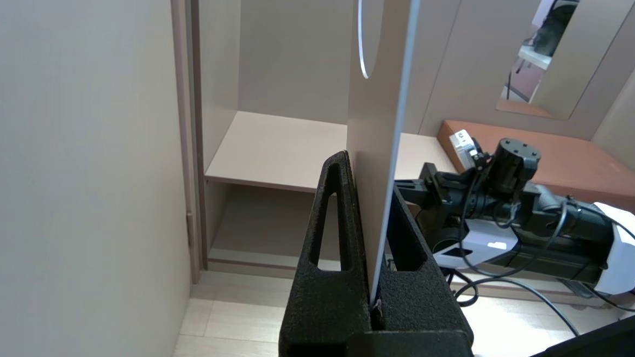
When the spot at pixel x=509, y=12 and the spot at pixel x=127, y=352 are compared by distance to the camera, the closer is the spot at pixel x=127, y=352.
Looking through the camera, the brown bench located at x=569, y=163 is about 50.6 in away.
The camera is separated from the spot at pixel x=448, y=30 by 49.0 in.
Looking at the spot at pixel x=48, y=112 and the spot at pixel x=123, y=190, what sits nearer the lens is the spot at pixel x=48, y=112.
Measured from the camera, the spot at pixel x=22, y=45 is 13.8 in away.
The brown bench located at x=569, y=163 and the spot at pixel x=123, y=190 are 56.2 in apart.
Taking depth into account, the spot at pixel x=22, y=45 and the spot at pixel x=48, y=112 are 2.9 in apart.
